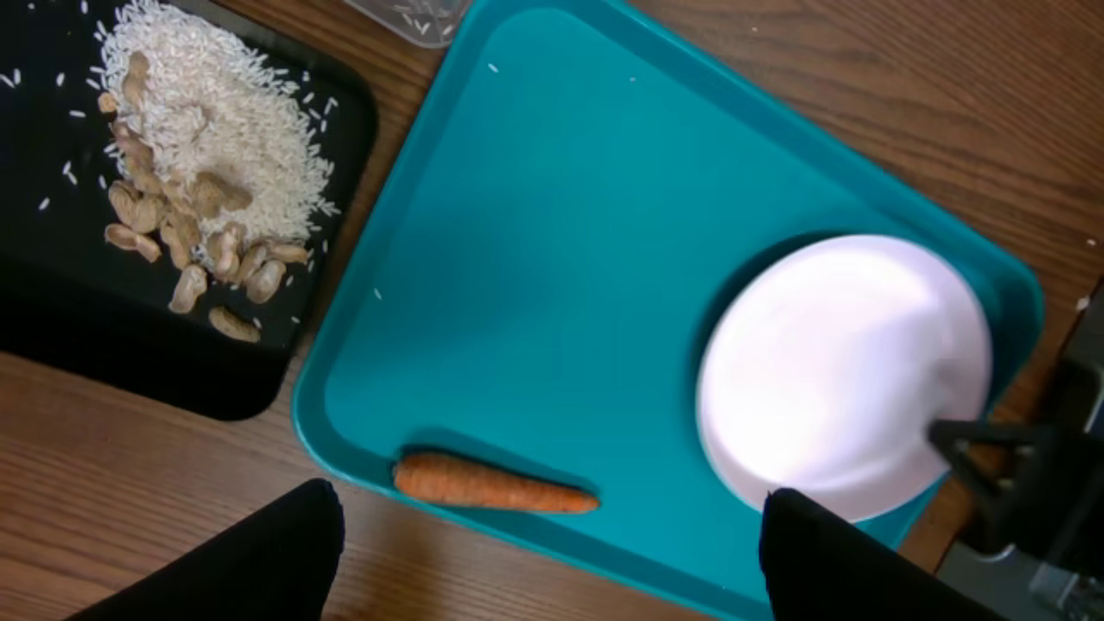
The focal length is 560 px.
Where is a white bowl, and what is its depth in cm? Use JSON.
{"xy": [849, 356], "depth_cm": 36.1}
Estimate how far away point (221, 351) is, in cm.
31.0
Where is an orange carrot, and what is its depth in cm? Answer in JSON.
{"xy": [442, 480], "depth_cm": 32.7}
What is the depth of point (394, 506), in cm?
35.1
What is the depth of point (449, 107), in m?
0.293
